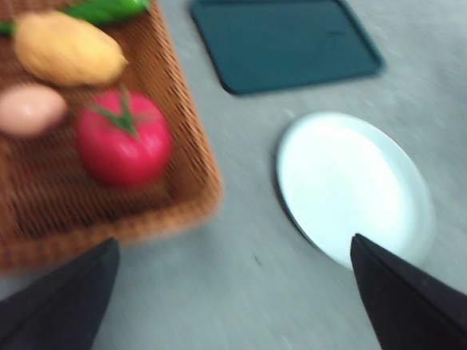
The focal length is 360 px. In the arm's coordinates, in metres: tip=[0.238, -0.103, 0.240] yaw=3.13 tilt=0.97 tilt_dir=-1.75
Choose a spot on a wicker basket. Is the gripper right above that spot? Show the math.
Wicker basket: pixel (43, 210)
Where the gripper would land: (175, 339)
Gap right in the image ~ -0.122 m
Gap up in the image ~ 0.092 m
Image right, in the arm's axes = (cos(yaw), sin(yaw)) = (cos(3.13), sin(3.13)) = (-1.000, 0.012)
Image up, in the arm's axes = (-sin(yaw), cos(yaw)) = (-0.012, -1.000)
Move = gap right * image right + gap up * image up = -0.122 * (-1.000, 0.012) + 0.092 * (-0.012, -1.000) = (0.121, -0.093) m
Target = tip + move = (0.238, -0.103) + (0.121, -0.093) = (0.359, -0.196) m
Distance to move = sqrt(0.121**2 + (-0.093)**2) = 0.153 m
Lined up (within 0.02 m)? 0.153 >= 0.02, so no
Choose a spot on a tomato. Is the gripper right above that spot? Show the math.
Tomato: pixel (123, 132)
Where the gripper would land: (175, 339)
Gap right in the image ~ -0.063 m
Gap up in the image ~ 0.131 m
Image right, in the arm's axes = (cos(yaw), sin(yaw)) = (cos(3.13), sin(3.13)) = (-1.000, 0.012)
Image up, in the arm's axes = (-sin(yaw), cos(yaw)) = (-0.012, -1.000)
Move = gap right * image right + gap up * image up = -0.063 * (-1.000, 0.012) + 0.131 * (-0.012, -1.000) = (0.061, -0.132) m
Target = tip + move = (0.238, -0.103) + (0.061, -0.132) = (0.299, -0.235) m
Distance to move = sqrt(0.061**2 + (-0.132)**2) = 0.145 m
Lined up (within 0.02 m)? 0.145 >= 0.02, so no
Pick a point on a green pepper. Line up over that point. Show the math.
Green pepper: pixel (124, 1)
Where the gripper would land: (175, 339)
Gap right in the image ~ -0.087 m
Gap up in the image ~ 0.291 m
Image right, in the arm's axes = (cos(yaw), sin(yaw)) = (cos(3.13), sin(3.13)) = (-1.000, 0.012)
Image up, in the arm's axes = (-sin(yaw), cos(yaw)) = (-0.012, -1.000)
Move = gap right * image right + gap up * image up = -0.087 * (-1.000, 0.012) + 0.291 * (-0.012, -1.000) = (0.084, -0.292) m
Target = tip + move = (0.238, -0.103) + (0.084, -0.292) = (0.322, -0.395) m
Distance to move = sqrt(0.084**2 + (-0.292)**2) = 0.304 m
Lined up to begin with (within 0.02 m)? 0.304 >= 0.02, so no
